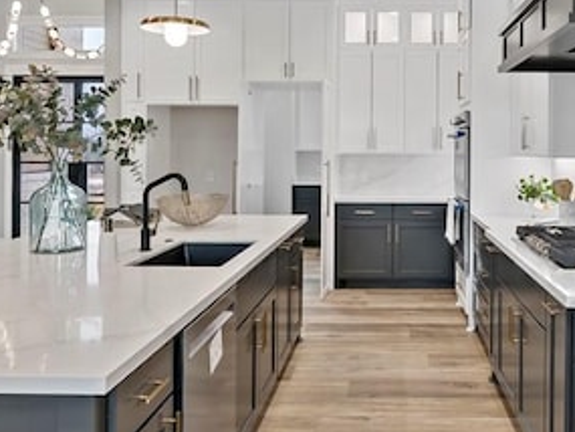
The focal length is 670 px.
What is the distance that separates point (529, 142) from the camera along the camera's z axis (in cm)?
393

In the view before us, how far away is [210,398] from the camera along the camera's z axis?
2.31 m

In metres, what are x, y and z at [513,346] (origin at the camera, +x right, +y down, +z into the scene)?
(1.05, 0.60, 3.06)

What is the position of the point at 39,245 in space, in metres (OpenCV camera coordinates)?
(-0.96, 0.10, 2.87)

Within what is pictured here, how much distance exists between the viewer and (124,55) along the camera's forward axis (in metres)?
6.67

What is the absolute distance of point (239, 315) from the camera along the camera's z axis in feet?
9.12

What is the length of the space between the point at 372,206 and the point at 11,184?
4.47 meters

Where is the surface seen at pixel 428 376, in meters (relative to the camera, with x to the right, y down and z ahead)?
(0.84, 0.93, 3.99)

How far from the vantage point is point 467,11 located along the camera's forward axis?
4.81m

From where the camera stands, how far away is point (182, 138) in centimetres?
723

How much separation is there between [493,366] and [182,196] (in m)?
1.94

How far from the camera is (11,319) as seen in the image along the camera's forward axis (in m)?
1.86

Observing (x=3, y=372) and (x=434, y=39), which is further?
(x=434, y=39)

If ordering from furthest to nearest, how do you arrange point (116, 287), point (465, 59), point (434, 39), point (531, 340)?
point (434, 39)
point (465, 59)
point (531, 340)
point (116, 287)

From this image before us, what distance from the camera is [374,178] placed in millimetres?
6916

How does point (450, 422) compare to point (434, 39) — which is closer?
point (450, 422)

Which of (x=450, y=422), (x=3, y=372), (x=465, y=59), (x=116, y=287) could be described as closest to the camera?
(x=3, y=372)

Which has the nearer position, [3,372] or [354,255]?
[3,372]

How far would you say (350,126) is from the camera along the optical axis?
21.2 feet

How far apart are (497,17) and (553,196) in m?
1.62

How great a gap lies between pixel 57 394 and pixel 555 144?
284 cm

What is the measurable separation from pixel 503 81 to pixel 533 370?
103 inches

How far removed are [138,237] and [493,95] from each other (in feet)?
8.83
